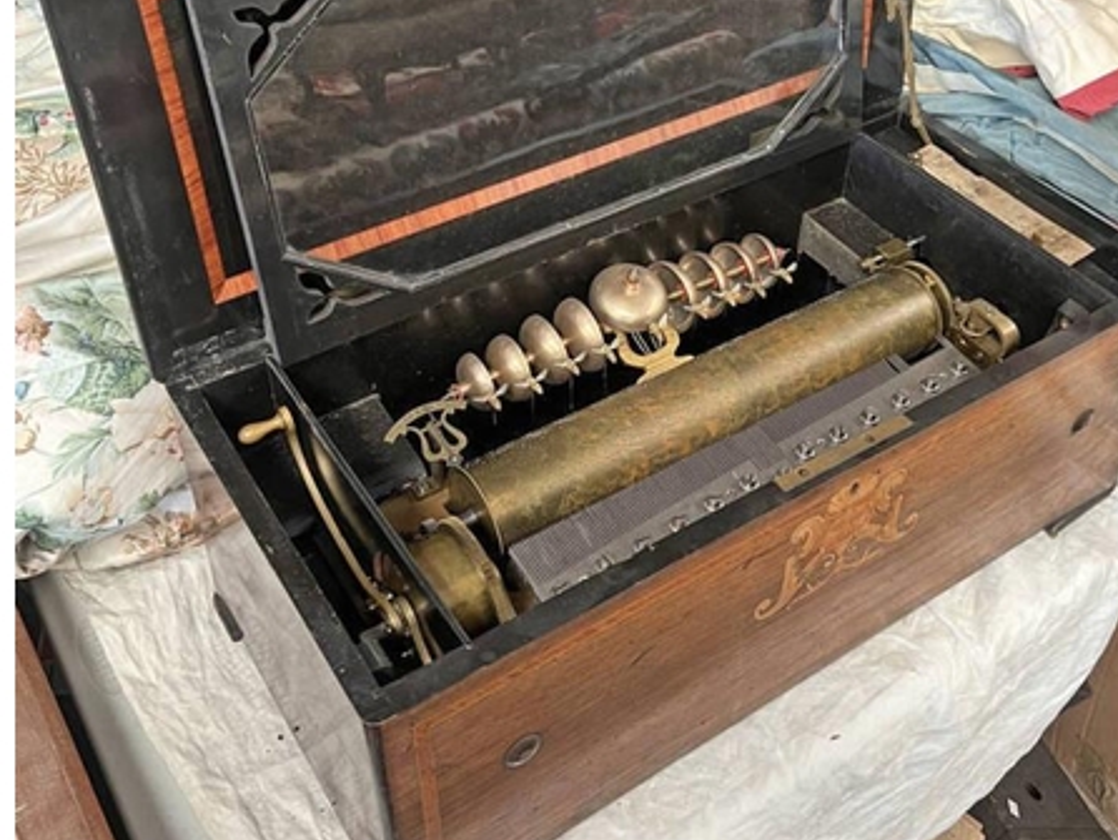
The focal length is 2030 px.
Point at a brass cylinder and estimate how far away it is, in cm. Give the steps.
Position in the image: (695, 404)
Edge pixels: (454, 515), (946, 289)
Size in the image = √((946 - 454)² + (515 - 289)²) = 541 px
Physical size ≈ 33.0 cm
Distance = focal length × physical size / size in the image = 2030 × 33.0 / 541 = 123.8 cm
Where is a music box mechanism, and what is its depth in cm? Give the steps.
Position in the image: (645, 427)
Edge pixels: (344, 555), (976, 299)
Size in the image = √((976 - 344)² + (555 - 299)²) = 682 px
Physical size ≈ 41.3 cm
Distance = focal length × physical size / size in the image = 2030 × 41.3 / 682 = 122.9 cm
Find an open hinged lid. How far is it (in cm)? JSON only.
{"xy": [480, 36], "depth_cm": 117.4}
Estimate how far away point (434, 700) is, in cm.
102.1
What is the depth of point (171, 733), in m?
1.242
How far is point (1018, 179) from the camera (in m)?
1.366
